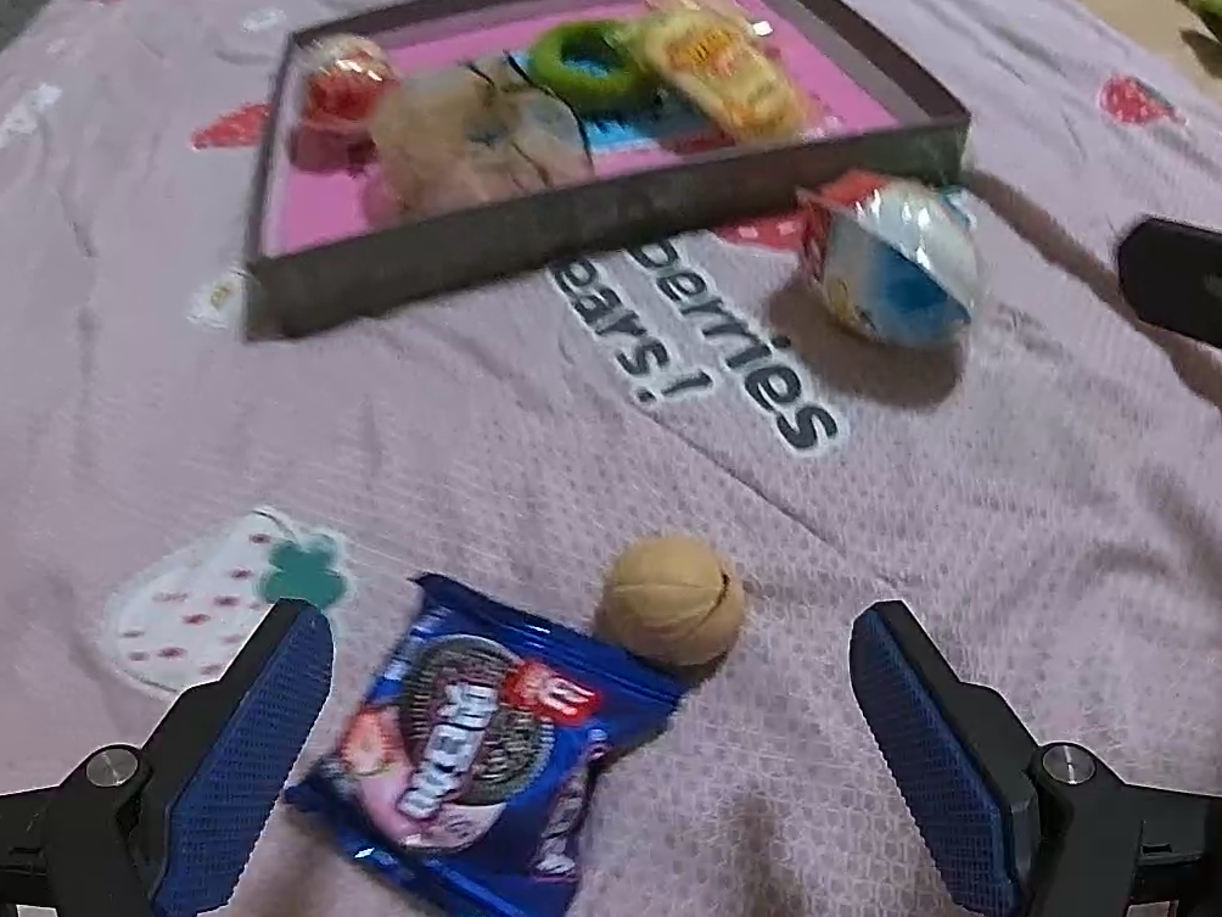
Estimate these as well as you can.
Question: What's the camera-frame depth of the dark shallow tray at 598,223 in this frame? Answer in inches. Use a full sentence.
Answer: Looking through the camera, the dark shallow tray at 598,223 is about 10.9 inches away.

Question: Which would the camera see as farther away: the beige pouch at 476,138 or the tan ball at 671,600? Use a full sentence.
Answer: Of the beige pouch at 476,138 and the tan ball at 671,600, the one with the larger depth is the beige pouch.

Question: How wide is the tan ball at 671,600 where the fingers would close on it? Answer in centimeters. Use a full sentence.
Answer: Measured across, the tan ball at 671,600 comes to 3.4 centimeters.

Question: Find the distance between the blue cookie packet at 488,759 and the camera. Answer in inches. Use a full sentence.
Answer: From the lens, the blue cookie packet at 488,759 is about 5.7 inches away.

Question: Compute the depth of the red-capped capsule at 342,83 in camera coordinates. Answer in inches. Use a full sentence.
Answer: Looking through the camera, the red-capped capsule at 342,83 is about 12.3 inches away.

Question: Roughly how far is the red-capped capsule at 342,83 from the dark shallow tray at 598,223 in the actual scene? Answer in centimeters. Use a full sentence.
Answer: Measured point to point, the red-capped capsule at 342,83 and the dark shallow tray at 598,223 are 14.8 centimeters apart.

